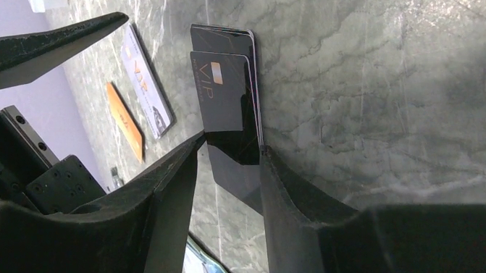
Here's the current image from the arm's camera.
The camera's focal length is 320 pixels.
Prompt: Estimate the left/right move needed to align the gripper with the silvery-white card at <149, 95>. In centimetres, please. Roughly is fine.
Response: Around 7 centimetres to the left.

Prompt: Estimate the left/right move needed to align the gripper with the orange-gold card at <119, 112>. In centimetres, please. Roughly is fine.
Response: Around 14 centimetres to the left.

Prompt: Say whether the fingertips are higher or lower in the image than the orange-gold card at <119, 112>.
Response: The fingertips are lower in the image.

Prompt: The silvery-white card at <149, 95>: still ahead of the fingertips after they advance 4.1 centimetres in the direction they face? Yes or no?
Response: yes

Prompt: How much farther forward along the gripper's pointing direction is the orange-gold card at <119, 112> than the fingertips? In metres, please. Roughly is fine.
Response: I'd say 0.15 metres.

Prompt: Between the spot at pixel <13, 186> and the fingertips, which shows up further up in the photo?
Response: The fingertips are further up in the photo.

